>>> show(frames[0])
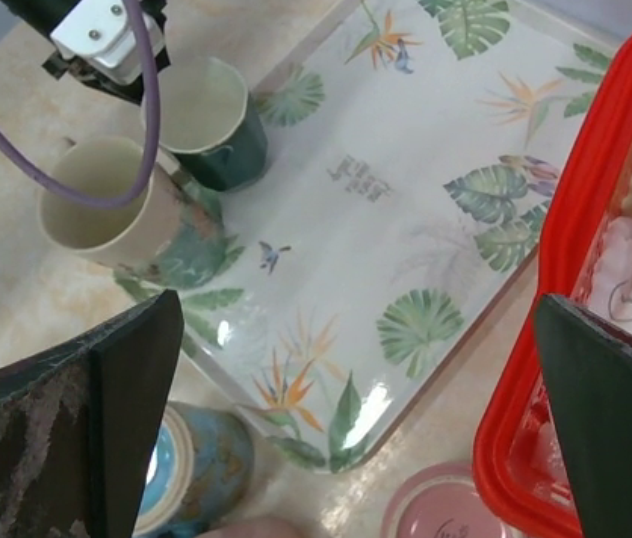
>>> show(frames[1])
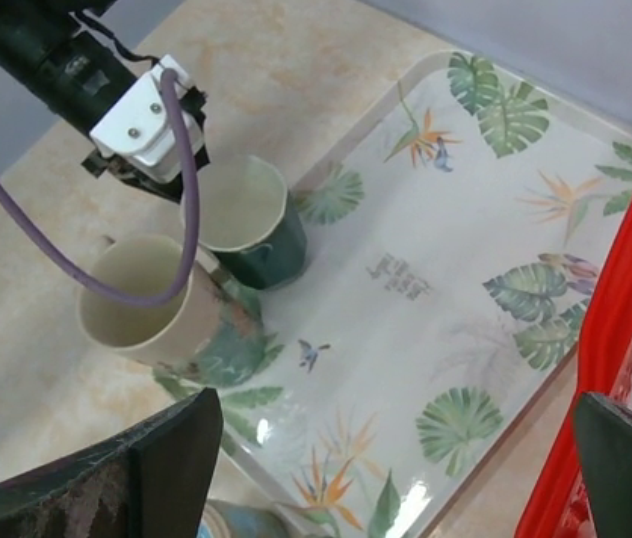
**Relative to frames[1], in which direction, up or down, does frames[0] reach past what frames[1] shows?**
down

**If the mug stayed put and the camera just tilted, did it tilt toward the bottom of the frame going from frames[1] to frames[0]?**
yes

